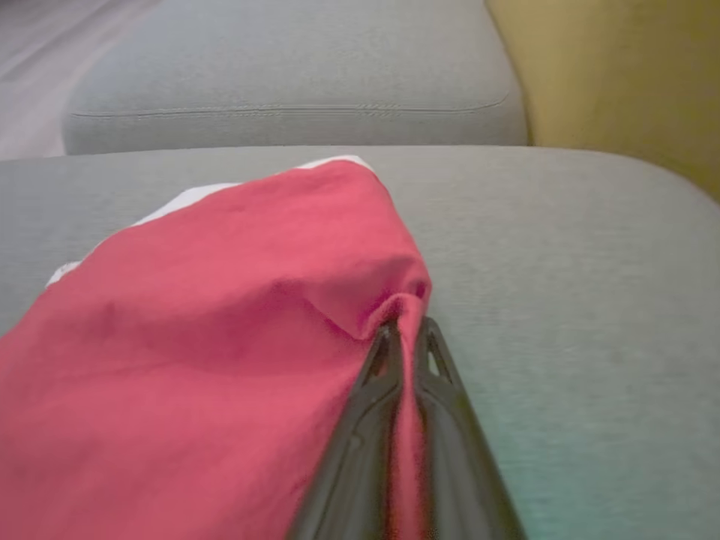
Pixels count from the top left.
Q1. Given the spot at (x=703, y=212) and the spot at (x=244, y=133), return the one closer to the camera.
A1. The spot at (x=703, y=212), I think.

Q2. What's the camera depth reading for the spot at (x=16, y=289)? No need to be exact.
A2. Its depth is about 21 cm.

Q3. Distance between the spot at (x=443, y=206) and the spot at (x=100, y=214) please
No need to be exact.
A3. I'd say 22 cm.

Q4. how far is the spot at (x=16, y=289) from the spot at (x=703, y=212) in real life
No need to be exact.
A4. Just about 44 cm.

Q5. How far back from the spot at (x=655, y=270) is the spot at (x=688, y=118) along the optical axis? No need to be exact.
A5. The spot at (x=688, y=118) is farther by 12 cm.

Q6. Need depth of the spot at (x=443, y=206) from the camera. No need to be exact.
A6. Estimated at 25 cm.

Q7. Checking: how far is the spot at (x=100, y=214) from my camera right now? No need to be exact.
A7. Approximately 26 cm.

